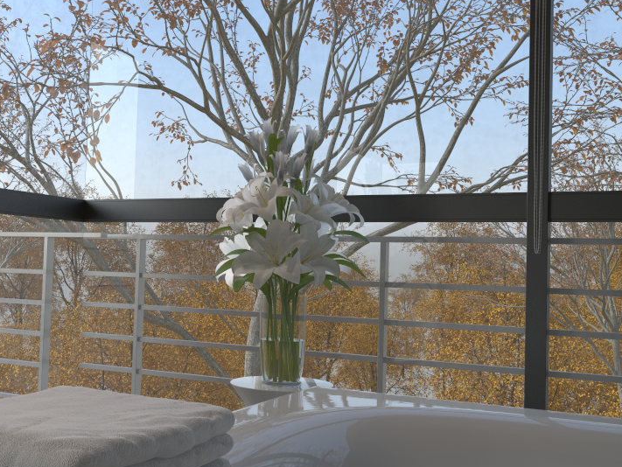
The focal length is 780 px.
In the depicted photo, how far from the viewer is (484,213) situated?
2541mm

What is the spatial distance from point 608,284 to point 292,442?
106 ft

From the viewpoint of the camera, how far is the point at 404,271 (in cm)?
453

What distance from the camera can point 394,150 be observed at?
4.66 meters

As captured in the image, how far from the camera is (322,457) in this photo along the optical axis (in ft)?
5.25

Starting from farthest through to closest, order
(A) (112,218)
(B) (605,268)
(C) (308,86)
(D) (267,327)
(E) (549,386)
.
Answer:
(E) (549,386) → (B) (605,268) → (C) (308,86) → (A) (112,218) → (D) (267,327)

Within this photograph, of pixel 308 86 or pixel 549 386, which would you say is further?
pixel 549 386

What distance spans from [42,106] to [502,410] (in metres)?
14.3

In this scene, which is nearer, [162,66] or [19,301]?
[162,66]

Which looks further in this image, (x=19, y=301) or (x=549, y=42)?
(x=19, y=301)

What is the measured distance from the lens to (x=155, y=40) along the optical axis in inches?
226

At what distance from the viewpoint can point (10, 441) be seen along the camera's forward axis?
798 millimetres

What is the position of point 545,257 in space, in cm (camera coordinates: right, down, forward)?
(72, 7, 244)

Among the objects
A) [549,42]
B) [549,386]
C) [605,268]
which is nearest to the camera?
[549,42]

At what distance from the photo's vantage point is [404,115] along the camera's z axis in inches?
182

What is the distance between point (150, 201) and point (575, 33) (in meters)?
2.68

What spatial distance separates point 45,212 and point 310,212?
1.28 meters

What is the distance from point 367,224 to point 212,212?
1961mm

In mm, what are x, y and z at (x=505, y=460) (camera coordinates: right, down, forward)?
(416, 488, 1700)

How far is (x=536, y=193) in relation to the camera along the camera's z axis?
2.46 metres

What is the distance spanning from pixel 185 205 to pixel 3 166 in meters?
12.6

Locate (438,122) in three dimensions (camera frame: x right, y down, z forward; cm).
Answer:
(74, -65, 460)

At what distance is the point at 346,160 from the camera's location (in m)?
16.3
